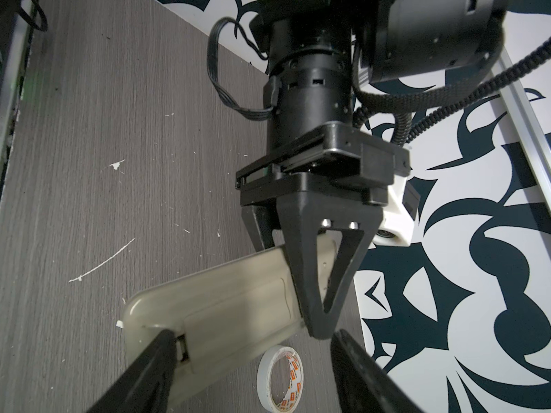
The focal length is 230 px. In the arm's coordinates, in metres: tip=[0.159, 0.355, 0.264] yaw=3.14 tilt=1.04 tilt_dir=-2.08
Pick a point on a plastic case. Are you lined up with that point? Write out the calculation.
Plastic case: at (226, 307)
Where the gripper would land if lowered straight down: (225, 337)
Error right in the picture ≈ -0.002 m
Error up in the picture ≈ 0.012 m
Picture right, in the arm's axes = (cos(yaw), sin(yaw)) = (cos(3.14), sin(3.14)) = (-1.000, 0.002)
Picture up, in the arm's axes = (-sin(yaw), cos(yaw)) = (-0.002, -1.000)
Move = error right × picture right + error up × picture up = -0.002 × (-1.000, 0.002) + 0.012 × (-0.002, -1.000) = (0.002, -0.012) m
New position = tip + move = (0.159, 0.355) + (0.002, -0.012) = (0.161, 0.343) m
Length of the move = √(0.002² + (-0.012)²) = 0.012 m
Lined up (within 0.02 m)? 0.012 < 0.02, so yes
